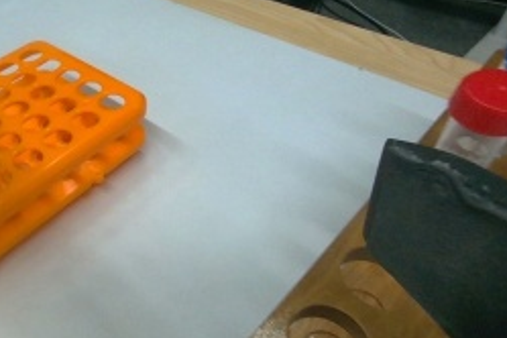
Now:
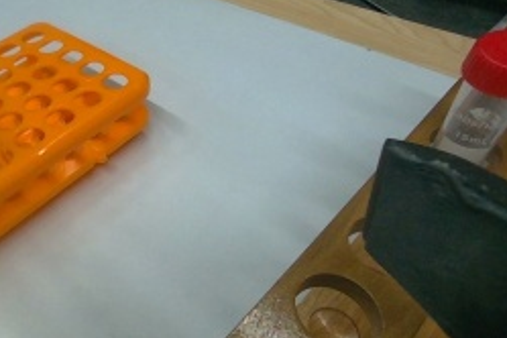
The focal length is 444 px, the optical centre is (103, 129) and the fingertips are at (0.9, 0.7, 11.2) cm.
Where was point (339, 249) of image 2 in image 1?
[332, 280]
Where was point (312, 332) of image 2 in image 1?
out of view
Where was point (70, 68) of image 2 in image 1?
[68, 87]
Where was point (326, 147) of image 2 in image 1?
[321, 168]
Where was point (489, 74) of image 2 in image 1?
[474, 112]
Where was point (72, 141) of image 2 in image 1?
[70, 162]
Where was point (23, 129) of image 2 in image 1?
[21, 149]
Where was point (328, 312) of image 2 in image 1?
[322, 335]
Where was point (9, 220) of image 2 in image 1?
[8, 241]
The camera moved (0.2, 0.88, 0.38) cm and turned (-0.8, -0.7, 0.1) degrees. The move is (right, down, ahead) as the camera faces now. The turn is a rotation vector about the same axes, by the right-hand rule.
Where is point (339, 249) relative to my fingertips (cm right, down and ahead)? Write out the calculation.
Match in image 1: (332, 280)
Lens distortion: small
Corrected for the turn = (332, 280) rotated by (0.8, 0.7, -0.1) degrees = (338, 274)
Shift in y = 274 - 249 = 25 px
Pixels from centre = 274 - 129 = 145 px
Depth = (focal length * move down - pixels from centre * move ahead) / shift = (444 * 0.88 - 145 * 0.38) / 25 = (390.72 - 55.1) / 25 = 335.62 / 25 = 13.4 cm
Right of the camera = (x - centre x) * depth / focal length = (339 - 103) * 13.4 / 444 = 7.1 cm
Down from the camera = (y - centre y) * depth / focal length = (249 - 129) * 13.4 / 444 = 3.6 cm
From the fingertips = (right, down, depth) - fingertips = (7.1, 3.6, 13.4) - (0.9, 0.7, 11.2) = (6.2, 2.9, 2.2) cm
Between the fingers? no
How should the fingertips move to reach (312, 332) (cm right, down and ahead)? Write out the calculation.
Match in image 1: out of view, so can't triangulate
Estimated depth ~ 12.5 cm
Right of the camera = (x - centre x) * depth / focal length = (312 - 103) * 12.5 / 444 = 5.9 cm
Down from the camera = (y - centre y) * depth / focal length = (332 - 129) * 12.5 / 444 = 5.7 cm
From the fingertips = (right, down, depth) - fingertips = (5.9, 5.7, 12.5) - (0.9, 0.7, 11.2) = (5.0, 5.0, 1.3) cm
Between the fingers? no
